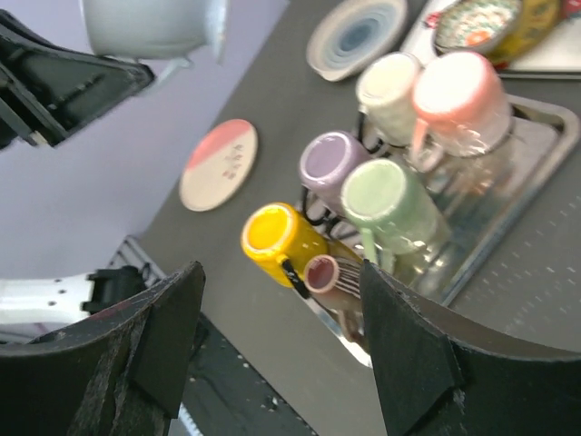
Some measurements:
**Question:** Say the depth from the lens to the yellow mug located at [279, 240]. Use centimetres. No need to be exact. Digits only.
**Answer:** 42

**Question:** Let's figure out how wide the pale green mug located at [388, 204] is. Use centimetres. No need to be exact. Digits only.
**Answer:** 8

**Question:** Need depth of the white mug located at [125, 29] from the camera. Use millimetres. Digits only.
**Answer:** 244

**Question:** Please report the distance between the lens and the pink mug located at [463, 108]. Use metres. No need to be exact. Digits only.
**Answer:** 0.35

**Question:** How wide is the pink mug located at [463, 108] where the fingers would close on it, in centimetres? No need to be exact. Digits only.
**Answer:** 9

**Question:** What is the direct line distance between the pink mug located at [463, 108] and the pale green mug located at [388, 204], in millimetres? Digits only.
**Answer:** 121

